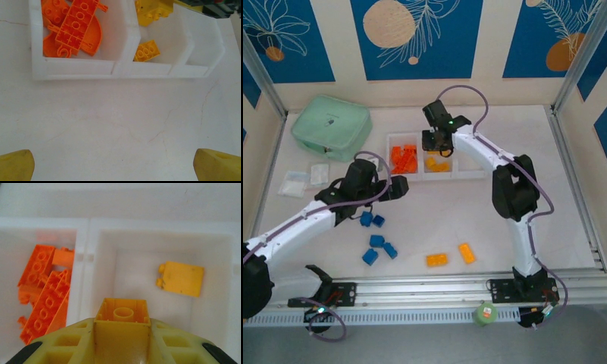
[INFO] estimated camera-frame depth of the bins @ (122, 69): 0.232 metres
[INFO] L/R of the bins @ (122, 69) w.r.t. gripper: Right
